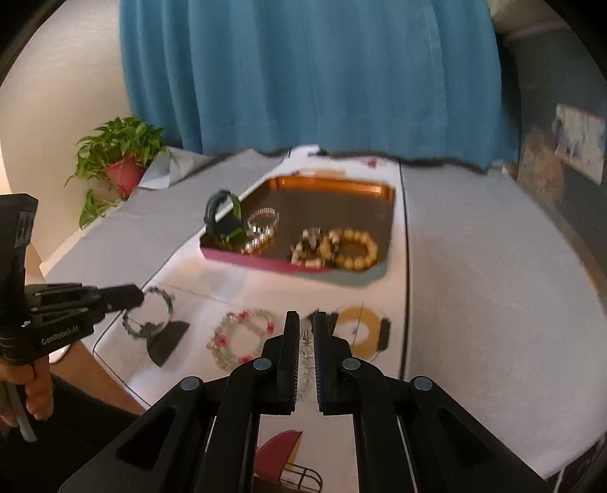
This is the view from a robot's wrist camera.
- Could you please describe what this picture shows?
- A robot gripper reaches over a table with bracelets lying on it and in a tray, while a hand holds another gripper at the left and a curtain hangs behind.
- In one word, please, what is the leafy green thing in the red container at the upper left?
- Plant
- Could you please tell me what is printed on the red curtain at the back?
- The curtain is blue, with no visible print.
- Is the distance from the camera to the point at [231, 271] smaller than the distance from the camera to the potted plant at pixel [121, 167]? Answer yes or no.
- Yes
